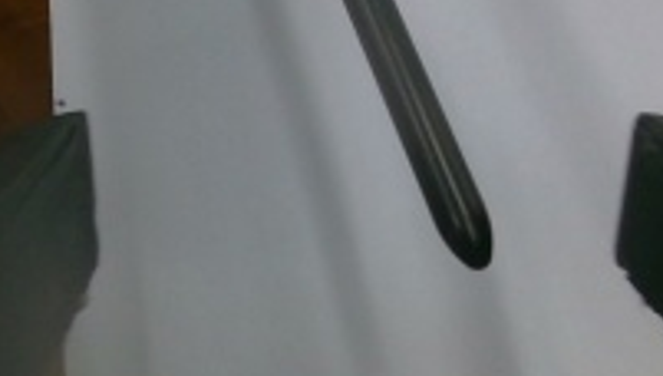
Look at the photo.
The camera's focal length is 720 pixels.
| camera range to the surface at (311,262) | 17.7 cm. |
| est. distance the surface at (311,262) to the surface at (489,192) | 4.6 cm. |
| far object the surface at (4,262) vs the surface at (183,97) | The surface at (183,97). |
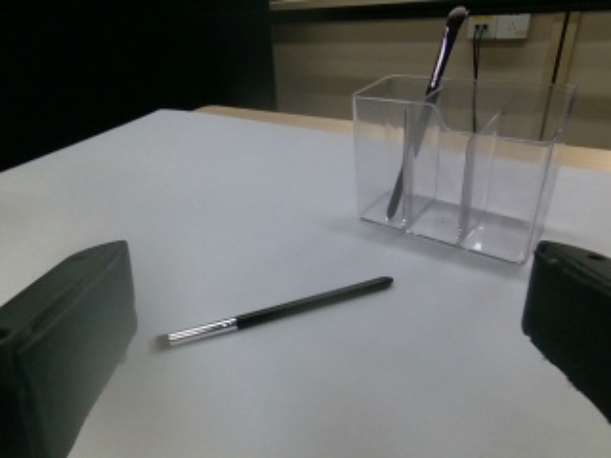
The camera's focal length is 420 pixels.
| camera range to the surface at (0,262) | 33.8 cm. |
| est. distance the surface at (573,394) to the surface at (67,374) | 21.3 cm. |
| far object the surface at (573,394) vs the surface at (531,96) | The surface at (531,96). |
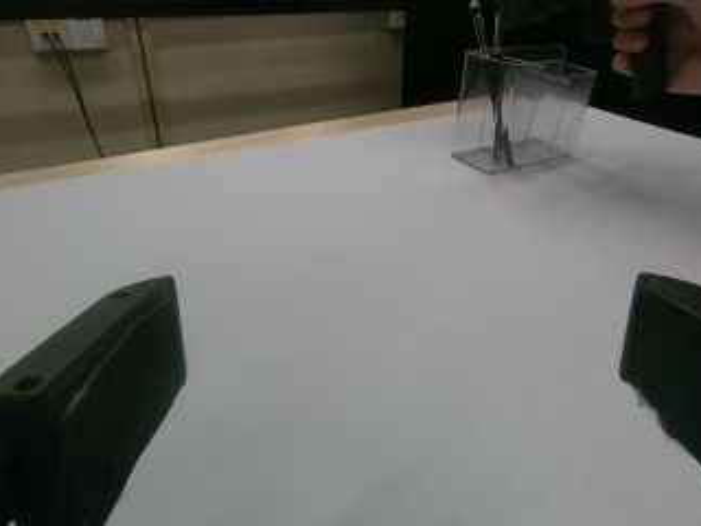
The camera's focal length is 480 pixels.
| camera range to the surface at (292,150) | 48.1 cm. |
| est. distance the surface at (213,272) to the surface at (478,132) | 28.6 cm. |
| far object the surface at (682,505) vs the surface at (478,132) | The surface at (478,132). |
